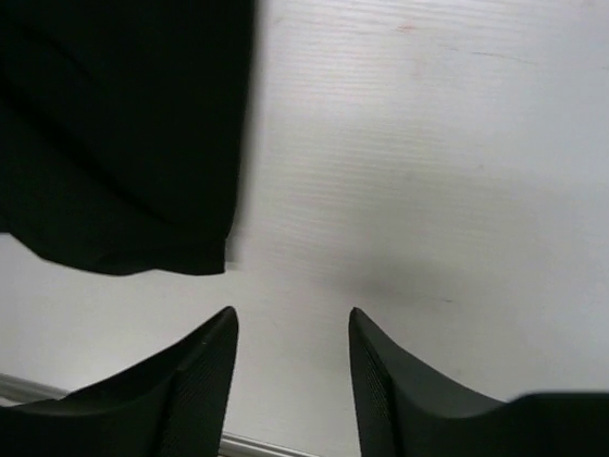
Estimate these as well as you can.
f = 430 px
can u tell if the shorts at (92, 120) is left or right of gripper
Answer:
left
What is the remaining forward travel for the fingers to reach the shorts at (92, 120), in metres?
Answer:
0.137
